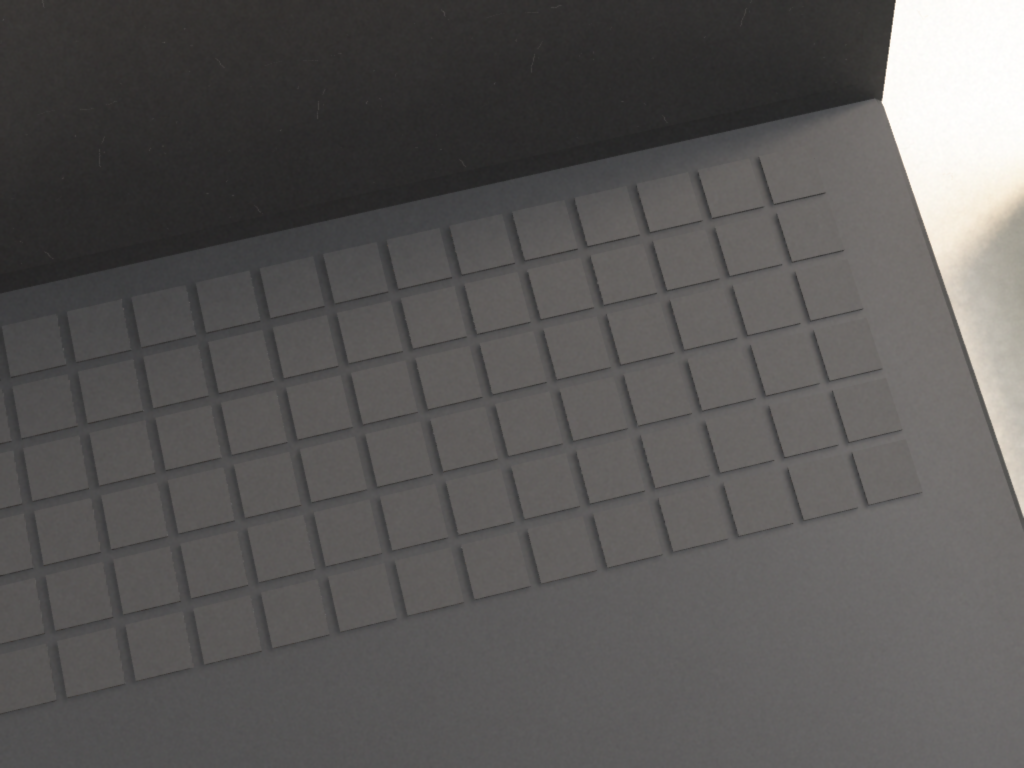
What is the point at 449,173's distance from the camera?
23.15 inches

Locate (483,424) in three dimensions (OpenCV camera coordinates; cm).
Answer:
(-0.8, 1.2, 57.2)

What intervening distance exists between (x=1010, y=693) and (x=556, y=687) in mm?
124

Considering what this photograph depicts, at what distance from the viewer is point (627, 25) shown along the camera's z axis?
0.555m

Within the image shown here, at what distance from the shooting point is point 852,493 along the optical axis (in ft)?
1.856

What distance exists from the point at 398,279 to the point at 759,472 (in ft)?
0.389

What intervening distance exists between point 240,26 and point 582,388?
141 millimetres

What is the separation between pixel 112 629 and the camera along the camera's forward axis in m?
0.552

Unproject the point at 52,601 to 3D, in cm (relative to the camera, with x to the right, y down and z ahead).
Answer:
(-12.7, 6.0, 55.4)

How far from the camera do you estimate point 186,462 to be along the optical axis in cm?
56.8

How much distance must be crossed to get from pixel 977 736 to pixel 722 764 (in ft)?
0.229

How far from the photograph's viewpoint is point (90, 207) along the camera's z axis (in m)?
0.564

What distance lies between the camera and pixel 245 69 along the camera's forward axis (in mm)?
535

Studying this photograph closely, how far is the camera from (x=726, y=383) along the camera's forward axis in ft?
1.890

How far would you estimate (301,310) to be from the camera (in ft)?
1.912

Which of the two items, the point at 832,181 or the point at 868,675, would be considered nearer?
the point at 868,675

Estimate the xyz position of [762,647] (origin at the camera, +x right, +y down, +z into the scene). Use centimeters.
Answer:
(6.9, 7.2, 55.2)

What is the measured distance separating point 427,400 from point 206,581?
80 mm

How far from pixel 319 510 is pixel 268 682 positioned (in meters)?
0.050
